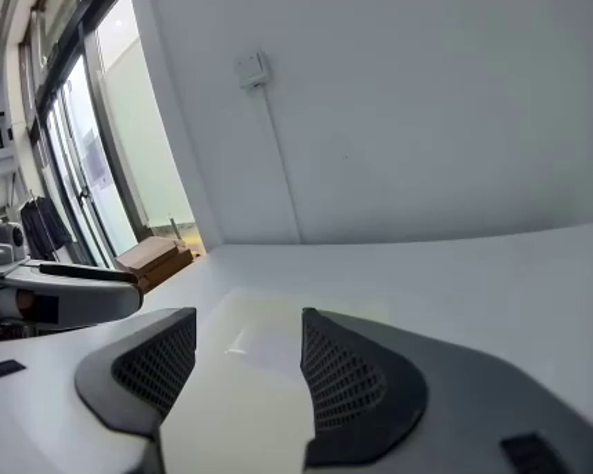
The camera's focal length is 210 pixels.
<question>Is it the point at <201, 144> or the point at <213, 372> that's farther from the camera?</question>
<answer>point at <201, 144></answer>
<question>Depth reading at the point at <275, 328>, in meters? Number only.</question>
<answer>0.347</answer>
<question>The point at <214, 163>: less than 0.41 m from camera?</question>
<answer>no</answer>
